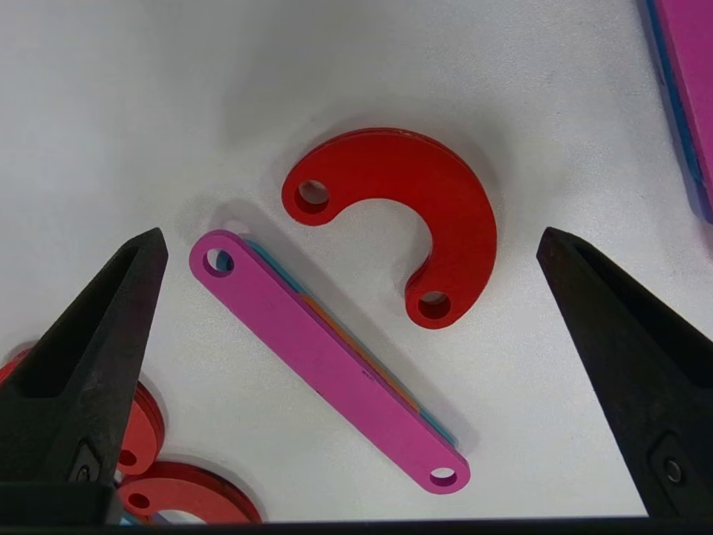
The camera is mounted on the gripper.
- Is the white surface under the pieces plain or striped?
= Plain
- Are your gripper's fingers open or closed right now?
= Your gripper is open, with its fingers wide apart.
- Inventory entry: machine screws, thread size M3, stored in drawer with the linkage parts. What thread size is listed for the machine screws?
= M3
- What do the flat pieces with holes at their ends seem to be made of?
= Plastic, by the look of it
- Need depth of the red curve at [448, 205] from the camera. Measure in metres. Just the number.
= 0.139
